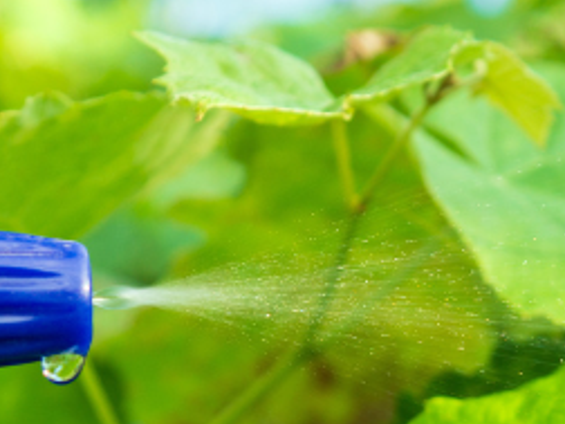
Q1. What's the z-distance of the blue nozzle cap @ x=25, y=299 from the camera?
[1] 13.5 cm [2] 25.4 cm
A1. [2] 25.4 cm

